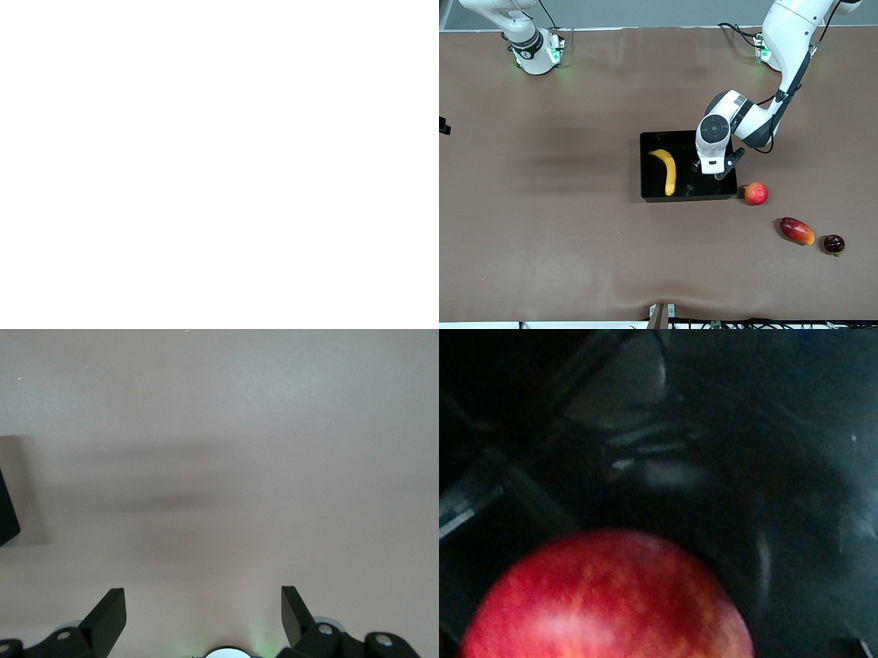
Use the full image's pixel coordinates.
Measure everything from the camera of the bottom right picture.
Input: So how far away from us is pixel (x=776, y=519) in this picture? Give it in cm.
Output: 18.7 centimetres
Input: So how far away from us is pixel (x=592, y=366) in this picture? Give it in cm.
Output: 18.6 centimetres
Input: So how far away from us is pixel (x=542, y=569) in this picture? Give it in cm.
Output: 15.0 centimetres
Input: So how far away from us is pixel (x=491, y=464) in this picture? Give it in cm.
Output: 20.2 centimetres
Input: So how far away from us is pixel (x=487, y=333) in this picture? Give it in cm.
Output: 14.2 centimetres
